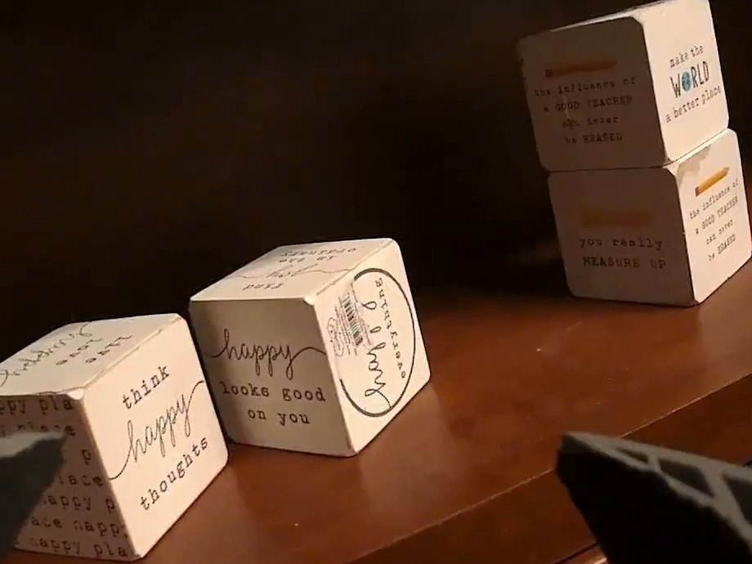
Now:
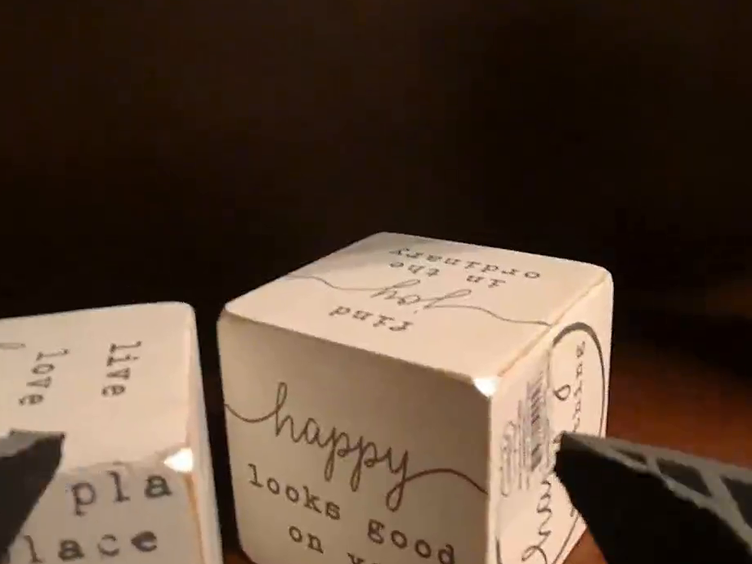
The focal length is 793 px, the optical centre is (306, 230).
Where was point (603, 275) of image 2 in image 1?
[389, 242]
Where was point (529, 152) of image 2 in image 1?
[397, 178]
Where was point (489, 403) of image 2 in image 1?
[314, 308]
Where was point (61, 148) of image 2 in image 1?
[82, 238]
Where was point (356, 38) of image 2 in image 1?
[260, 128]
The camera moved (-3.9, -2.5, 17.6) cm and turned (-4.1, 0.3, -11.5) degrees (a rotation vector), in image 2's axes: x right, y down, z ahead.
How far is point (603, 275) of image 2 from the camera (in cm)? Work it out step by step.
Same point in image 1: (389, 242)
Lens distortion: small
Without the rotation = (389, 242) rotated by (4.1, -0.3, 11.5) degrees = (387, 202)
Parallax in x = 387 − 603 = -216 px
Pixels from centre = 387 − 306 = 81 px
Depth = (focal length × move right − pixels from centre × move ahead) / parallax = (793 × (-3.9) − 81 × 17.6) / (-216) = (-3092.7 − 1425.6) / (-216) = -4518.3 / (-216) = 20.9 cm
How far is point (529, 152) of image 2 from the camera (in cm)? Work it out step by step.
Same point in image 1: (397, 178)
Lens distortion: small
Without the rotation = (397, 178) rotated by (4.1, -0.3, 11.5) degrees = (408, 140)
Parallax in x = 408 − 529 = -121 px
Pixels from centre = 408 − 306 = 102 px
Depth = (focal length × move right − pixels from centre × move ahead) / parallax = (793 × (-3.9) − 102 × 17.6) / (-121) = (-3092.7 − 1795.2) / (-121) = -4887.9 / (-121) = 40.4 cm
